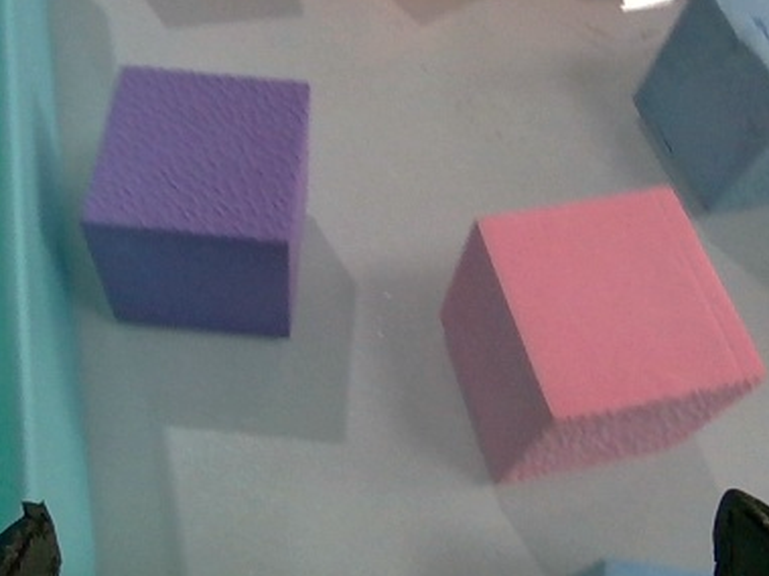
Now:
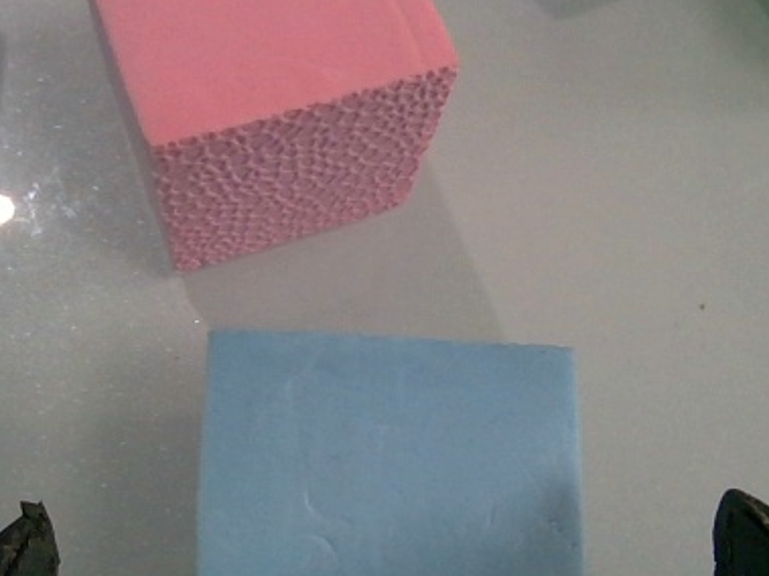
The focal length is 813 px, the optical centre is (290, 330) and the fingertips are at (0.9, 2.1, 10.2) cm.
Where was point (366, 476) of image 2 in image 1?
out of view
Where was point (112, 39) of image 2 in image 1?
[522, 336]
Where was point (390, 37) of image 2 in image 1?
[716, 352]
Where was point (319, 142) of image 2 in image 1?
[651, 416]
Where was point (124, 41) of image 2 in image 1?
[529, 341]
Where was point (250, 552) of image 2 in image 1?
out of view
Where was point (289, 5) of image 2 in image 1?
[643, 322]
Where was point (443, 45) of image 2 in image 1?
[753, 359]
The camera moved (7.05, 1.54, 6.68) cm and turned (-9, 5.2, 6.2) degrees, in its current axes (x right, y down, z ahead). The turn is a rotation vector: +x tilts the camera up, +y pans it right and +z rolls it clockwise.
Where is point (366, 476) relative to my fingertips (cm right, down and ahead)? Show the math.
In image 1: out of view, so can't triangulate
Depth ≈ 12.0 cm
Right of the camera = (x − centre x) × depth / focal length = (366 − 290) × 12.0 / 813 = 1.1 cm
Down from the camera = (y − centre y) × depth / focal length = (476 − 330) × 12.0 / 813 = 2.2 cm
Offset = (right, down, depth) − fingertips = (1.1, 2.2, 12.0) − (0.9, 2.1, 10.2) = (0.2, 0.1, 1.8) cm
Between the fingers? no
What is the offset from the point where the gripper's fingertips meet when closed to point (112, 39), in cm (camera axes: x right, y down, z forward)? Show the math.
In image 1: (522, 336)
Lens distortion: small
With the camera's turn undone = (522, 336) rotated by (9, -5.2, -6.2) degrees = (439, 188)
Disparity in x = 439 − 112 = 327 px
Pixels from centre = 439 − 290 = 149 px
Depth = (focal length × move right − pixels from centre × move ahead) / disparity = (813 × 7.05 − 149 × 6.68) / 327 = (5731.65 − 995.32) / 327 = 4736.33 / 327 = 14.5 cm
Right of the camera = (x − centre x) × depth / focal length = (112 − 290) × 14.5 / 813 = -3.2 cm
Down from the camera = (y − centre y) × depth / focal length = (39 − 330) × 14.5 / 813 = -5.2 cm
Offset = (right, down, depth) − fingertips = (-3.2, -5.2, 14.5) − (0.9, 2.1, 10.2) = (-4.1, -7.3, 4.3) cm
Between the fingers? no
